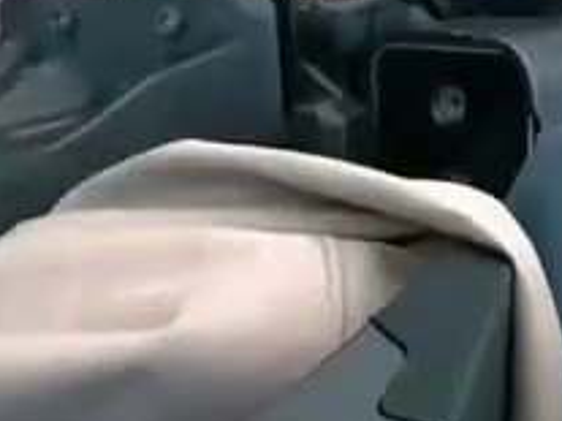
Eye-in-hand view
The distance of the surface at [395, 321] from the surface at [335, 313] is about 1 inch.
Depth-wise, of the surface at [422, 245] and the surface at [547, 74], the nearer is the surface at [422, 245].
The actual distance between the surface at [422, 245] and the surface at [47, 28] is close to 4 inches.
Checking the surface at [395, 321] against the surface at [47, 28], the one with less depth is the surface at [395, 321].
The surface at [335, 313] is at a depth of 4 inches.
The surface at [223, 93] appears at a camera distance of 7 inches.
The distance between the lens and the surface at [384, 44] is 7 inches.
